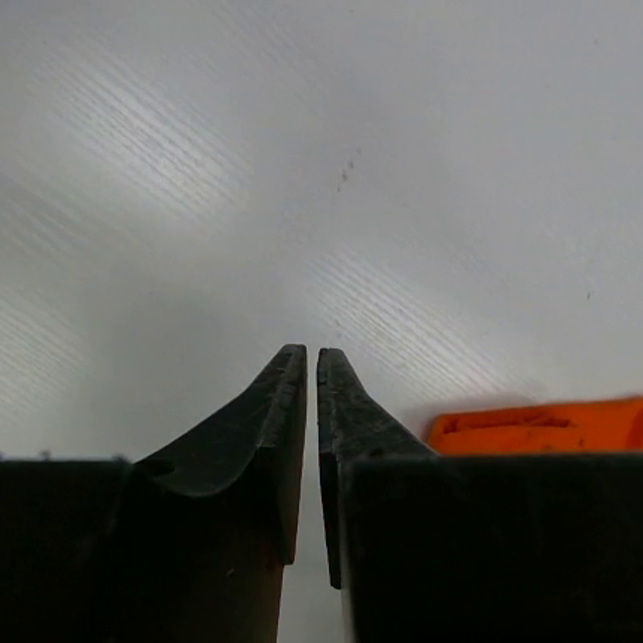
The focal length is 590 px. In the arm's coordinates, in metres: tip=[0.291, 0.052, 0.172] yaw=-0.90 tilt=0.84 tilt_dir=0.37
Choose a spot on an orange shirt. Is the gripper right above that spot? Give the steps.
Orange shirt: at (630, 419)
Spot straight below the gripper: (224, 295)
Gap right in the image: about 0.272 m
Gap up in the image: about -0.096 m
Image right, in the arm's axes = (cos(yaw), sin(yaw)) = (cos(-0.90), sin(-0.90)) = (0.622, -0.783)
Image up, in the arm's axes = (-sin(yaw), cos(yaw)) = (0.783, 0.622)
Move = gap right * image right + gap up * image up = 0.272 * (0.622, -0.783) + (-0.096) * (0.783, 0.622) = (0.094, -0.273) m
New position = tip + move = (0.291, 0.052) + (0.094, -0.273) = (0.385, -0.221) m
Length of the move = sqrt(0.094^2 + (-0.273)^2) = 0.289 m
Lined up (within 0.02 m)? 0.289 >= 0.02, so no
